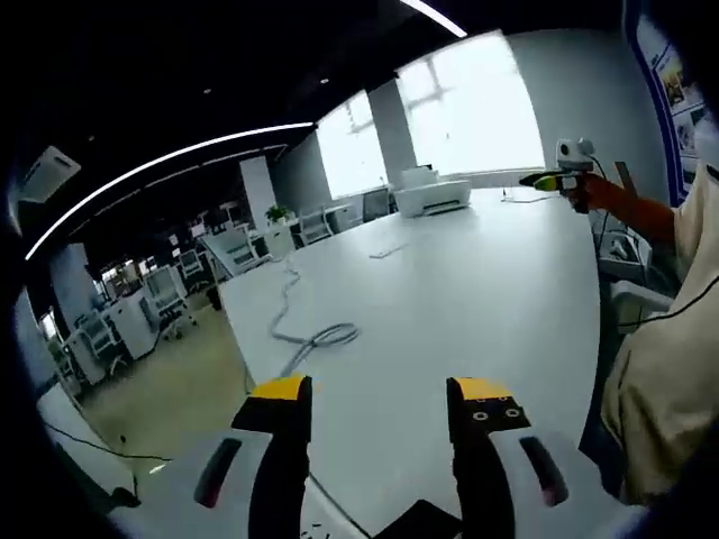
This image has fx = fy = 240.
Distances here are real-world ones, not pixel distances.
> How much distance lies between the point at <475, 213> and the point at <438, 396>, point to point? Roughly is fine. Don't use digits.
Three feet
> So how far away from us is the point at <475, 213> in this picture? Roughly is fine. Don't use digits.
Three feet
> From the viewpoint of this shot, is the point at <438, 396> under 1 foot away? Reply YES or NO.
YES
